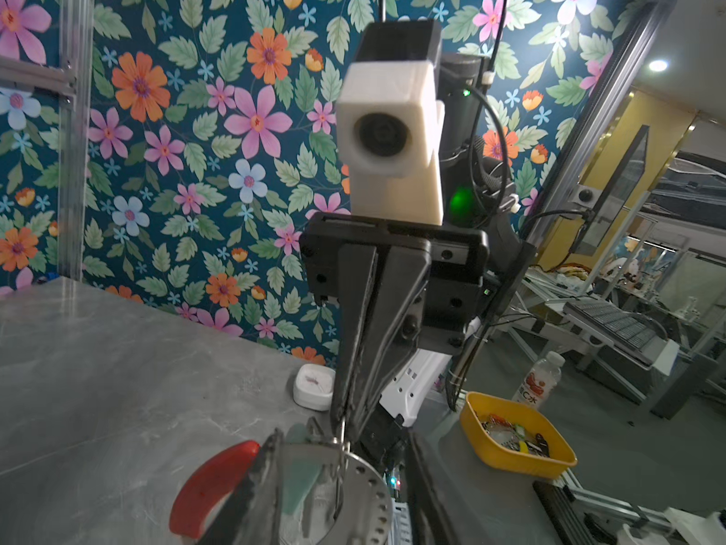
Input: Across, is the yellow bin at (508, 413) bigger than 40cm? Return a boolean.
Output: False
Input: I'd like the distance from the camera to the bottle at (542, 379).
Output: 82.1cm
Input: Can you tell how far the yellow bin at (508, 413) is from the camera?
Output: 77.8cm
